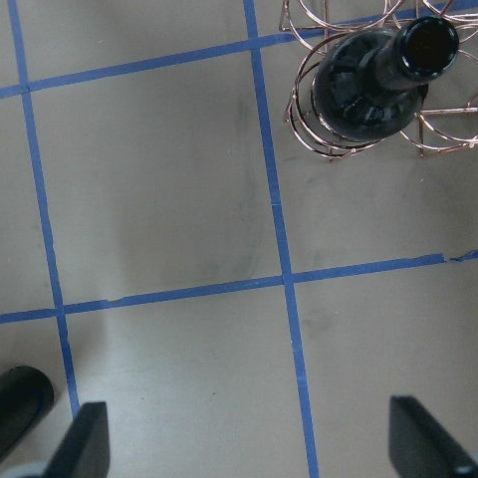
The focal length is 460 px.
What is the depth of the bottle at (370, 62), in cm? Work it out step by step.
Real size ≈ 6.4 cm
Edge pixels: (341, 42), (423, 99)
Size in pixels = √((423 − 341)² + (99 − 42)²) = 100 px
Distance from the camera = focal length × real size ÷ size in pixels = 460 × 6.4 ÷ 100 = 29.4 cm
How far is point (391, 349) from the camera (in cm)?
46.3
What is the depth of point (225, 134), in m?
0.465
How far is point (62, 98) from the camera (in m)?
0.479
